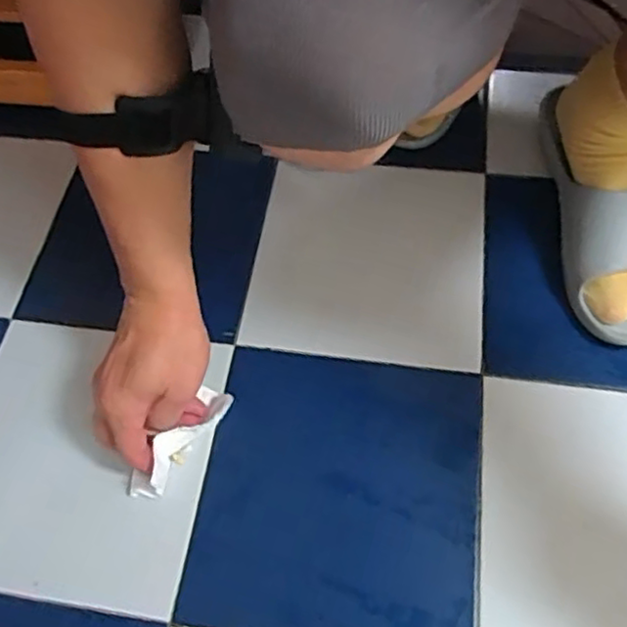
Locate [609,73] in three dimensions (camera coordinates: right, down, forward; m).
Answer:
(0.225, -0.183, 0.474)

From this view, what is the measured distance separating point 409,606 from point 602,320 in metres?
0.26

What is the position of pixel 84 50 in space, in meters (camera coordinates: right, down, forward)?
(-0.118, -0.137, 0.324)

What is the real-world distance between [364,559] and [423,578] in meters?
0.04

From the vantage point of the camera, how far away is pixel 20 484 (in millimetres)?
507

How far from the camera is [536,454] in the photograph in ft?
1.65

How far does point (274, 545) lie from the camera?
0.49m

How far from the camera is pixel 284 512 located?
494 millimetres

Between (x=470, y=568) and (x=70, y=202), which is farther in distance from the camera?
(x=70, y=202)

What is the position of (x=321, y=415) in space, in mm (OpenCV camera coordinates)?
(6, 75, 518)

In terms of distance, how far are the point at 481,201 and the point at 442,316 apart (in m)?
0.12

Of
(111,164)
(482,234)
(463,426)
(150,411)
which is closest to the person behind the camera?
(111,164)

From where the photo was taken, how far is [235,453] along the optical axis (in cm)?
50.8

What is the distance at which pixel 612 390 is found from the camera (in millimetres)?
518

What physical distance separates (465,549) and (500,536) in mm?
27

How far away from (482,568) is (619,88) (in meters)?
0.35

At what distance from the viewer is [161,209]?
406 mm

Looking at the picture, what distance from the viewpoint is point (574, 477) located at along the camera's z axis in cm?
49.5

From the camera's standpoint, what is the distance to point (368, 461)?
1.652ft

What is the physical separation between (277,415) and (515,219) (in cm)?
27.2

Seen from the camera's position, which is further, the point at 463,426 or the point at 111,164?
the point at 463,426

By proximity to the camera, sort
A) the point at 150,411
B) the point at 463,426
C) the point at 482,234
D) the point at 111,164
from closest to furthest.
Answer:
1. the point at 111,164
2. the point at 150,411
3. the point at 463,426
4. the point at 482,234
